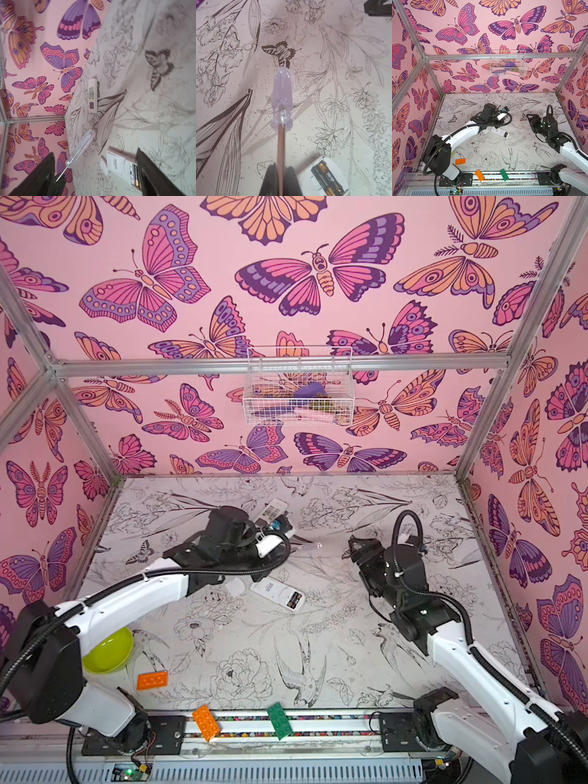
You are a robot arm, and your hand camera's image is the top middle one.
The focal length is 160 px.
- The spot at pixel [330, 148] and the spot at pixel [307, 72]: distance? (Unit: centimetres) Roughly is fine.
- I get 14 centimetres.
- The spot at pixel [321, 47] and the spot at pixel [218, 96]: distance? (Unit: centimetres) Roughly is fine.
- I get 24 centimetres.
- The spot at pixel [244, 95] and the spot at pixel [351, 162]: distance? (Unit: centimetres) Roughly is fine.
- I get 21 centimetres.
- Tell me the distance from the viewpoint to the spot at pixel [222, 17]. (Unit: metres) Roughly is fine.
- I'd estimate 0.40 metres.
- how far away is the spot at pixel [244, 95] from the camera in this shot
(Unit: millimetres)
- It's 313 millimetres away.
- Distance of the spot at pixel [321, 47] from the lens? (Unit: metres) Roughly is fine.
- Estimated at 0.35 metres.
